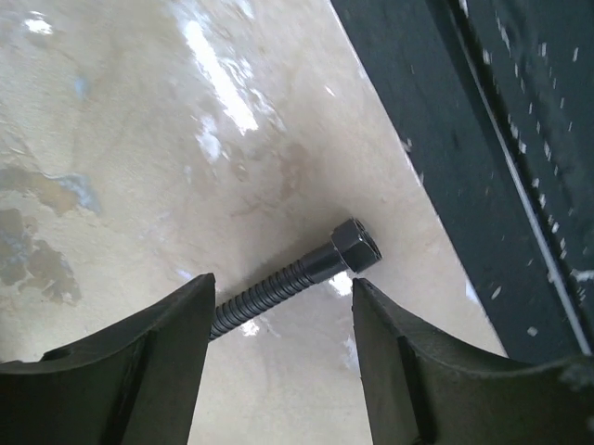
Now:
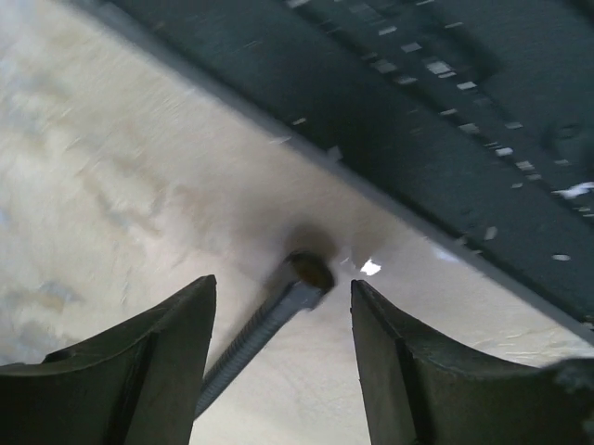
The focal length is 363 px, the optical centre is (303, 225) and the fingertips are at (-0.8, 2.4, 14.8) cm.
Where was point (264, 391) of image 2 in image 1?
[233, 379]
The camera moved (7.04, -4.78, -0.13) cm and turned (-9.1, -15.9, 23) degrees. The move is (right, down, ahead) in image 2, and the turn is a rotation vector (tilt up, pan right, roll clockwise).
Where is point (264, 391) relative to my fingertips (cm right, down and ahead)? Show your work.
Same point in image 1: (233, 379)
Lens distortion: small
Corrected for the turn = (233, 379) rotated by (9.1, 15.9, -23) degrees = (385, 311)
Shift in x = 385 − 264 = 121 px
Pixels from centre = 385 − 303 = 82 px
Depth = (focal length × move right − pixels from centre × move ahead) ÷ shift = (363 × 7.04 − 82 × (-0.13)) ÷ 121 = (2555.52 − (-10.66)) ÷ 121 = 2566.18 ÷ 121 = 21.2 cm
Right of the camera = (x − centre x) × depth ÷ focal length = (264 − 303) × 21.2 ÷ 363 = -2.3 cm
Down from the camera = (y − centre y) × depth ÷ focal length = (391 − 225) × 21.2 ÷ 363 = 9.7 cm
Offset = (right, down, depth) − fingertips = (-2.3, 9.7, 21.2) − (-0.8, 2.4, 14.8) = (-1.5, 7.3, 6.4) cm
Between the fingers? no
